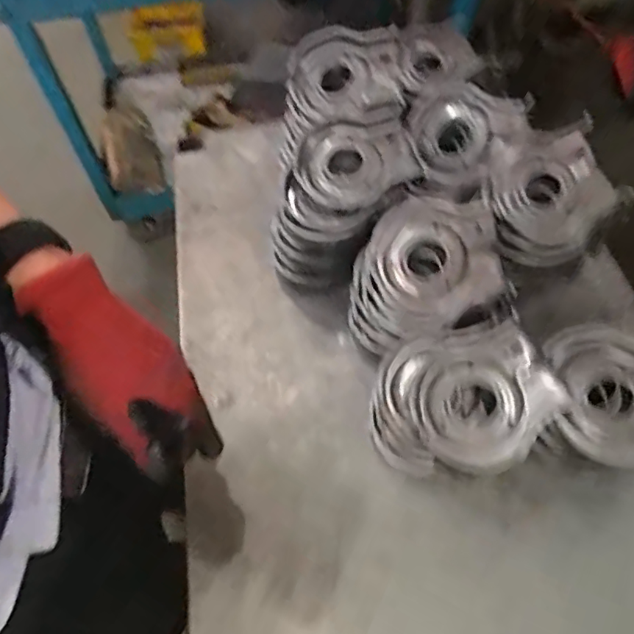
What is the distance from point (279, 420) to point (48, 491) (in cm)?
23.2

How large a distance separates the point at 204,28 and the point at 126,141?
0.614 metres

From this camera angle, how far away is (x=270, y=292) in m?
0.596

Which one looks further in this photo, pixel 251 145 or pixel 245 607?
pixel 251 145

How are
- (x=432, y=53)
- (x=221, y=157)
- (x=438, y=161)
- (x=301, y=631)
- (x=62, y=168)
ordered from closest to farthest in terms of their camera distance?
(x=301, y=631) < (x=438, y=161) < (x=432, y=53) < (x=221, y=157) < (x=62, y=168)

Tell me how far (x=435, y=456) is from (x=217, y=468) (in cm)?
20.2

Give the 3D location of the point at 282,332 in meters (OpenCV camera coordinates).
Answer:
(-0.038, 0.017, 0.567)

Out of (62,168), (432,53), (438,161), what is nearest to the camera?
(438,161)

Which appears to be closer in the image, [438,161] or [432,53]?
[438,161]

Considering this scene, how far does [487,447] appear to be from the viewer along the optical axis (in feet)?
1.390

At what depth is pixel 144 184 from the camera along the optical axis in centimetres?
149.0

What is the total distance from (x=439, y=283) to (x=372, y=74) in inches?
10.77

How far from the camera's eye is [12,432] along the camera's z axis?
32.4cm

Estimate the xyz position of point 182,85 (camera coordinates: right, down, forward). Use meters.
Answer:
(-0.450, -0.772, 1.727)

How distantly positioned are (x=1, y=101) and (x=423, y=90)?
1094 mm

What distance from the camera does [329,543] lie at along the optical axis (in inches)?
17.87

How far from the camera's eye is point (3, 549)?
11.92 inches

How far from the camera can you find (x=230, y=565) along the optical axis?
0.441 meters

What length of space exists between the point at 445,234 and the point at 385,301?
0.085 m

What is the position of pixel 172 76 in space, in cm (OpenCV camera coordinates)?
(-49.0, -81.4, 175.5)

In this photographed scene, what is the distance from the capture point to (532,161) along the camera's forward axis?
21.27 inches

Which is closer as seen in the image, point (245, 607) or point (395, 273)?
point (245, 607)

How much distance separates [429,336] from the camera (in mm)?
477
